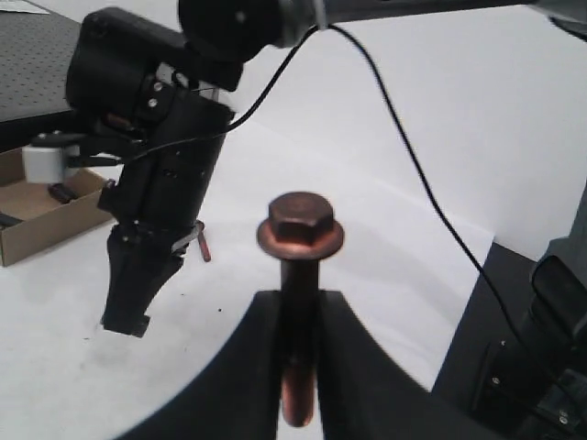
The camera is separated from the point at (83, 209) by 538mm.
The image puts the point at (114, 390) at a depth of 387mm.
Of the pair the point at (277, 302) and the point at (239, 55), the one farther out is the point at (239, 55).
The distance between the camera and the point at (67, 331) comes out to 428mm.
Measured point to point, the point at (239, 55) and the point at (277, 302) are 210mm apart.
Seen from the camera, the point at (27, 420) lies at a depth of 349mm.
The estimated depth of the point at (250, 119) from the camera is 995mm.
